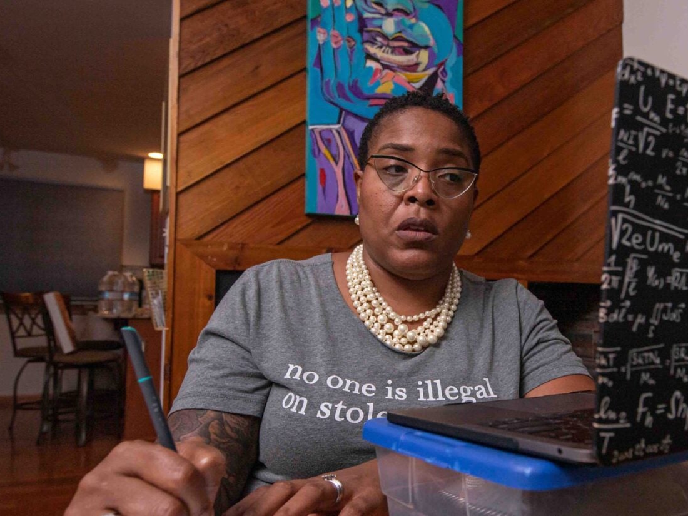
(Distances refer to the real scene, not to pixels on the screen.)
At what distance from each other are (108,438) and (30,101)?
2.65 metres

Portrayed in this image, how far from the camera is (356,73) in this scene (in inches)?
75.9

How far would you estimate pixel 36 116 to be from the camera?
557 cm

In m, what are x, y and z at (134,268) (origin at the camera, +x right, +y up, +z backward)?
(-2.31, -0.12, -7.28)

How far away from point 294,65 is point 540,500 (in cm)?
170

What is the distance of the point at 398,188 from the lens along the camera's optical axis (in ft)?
3.29

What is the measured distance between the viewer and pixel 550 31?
2.23 m

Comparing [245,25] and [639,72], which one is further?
[245,25]

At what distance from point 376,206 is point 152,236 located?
5058 mm

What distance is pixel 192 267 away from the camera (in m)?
1.75

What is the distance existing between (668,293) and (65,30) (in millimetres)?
4072

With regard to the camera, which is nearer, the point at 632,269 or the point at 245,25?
the point at 632,269

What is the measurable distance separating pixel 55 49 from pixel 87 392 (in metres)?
2.29

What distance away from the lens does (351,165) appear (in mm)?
1913

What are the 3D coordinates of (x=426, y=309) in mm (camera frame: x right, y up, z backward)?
(144, -89, -1067)

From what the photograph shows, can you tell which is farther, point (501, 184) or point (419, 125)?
point (501, 184)

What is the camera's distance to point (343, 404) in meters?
0.92

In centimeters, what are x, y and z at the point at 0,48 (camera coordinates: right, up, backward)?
(-209, 129, -413)

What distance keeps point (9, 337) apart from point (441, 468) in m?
7.14

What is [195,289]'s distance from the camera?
175 cm

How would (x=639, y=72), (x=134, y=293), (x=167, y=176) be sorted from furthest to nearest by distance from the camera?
(x=134, y=293)
(x=167, y=176)
(x=639, y=72)

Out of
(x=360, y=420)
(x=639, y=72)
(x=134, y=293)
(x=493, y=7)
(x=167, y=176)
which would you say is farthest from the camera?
(x=134, y=293)

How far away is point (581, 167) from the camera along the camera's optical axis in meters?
2.24
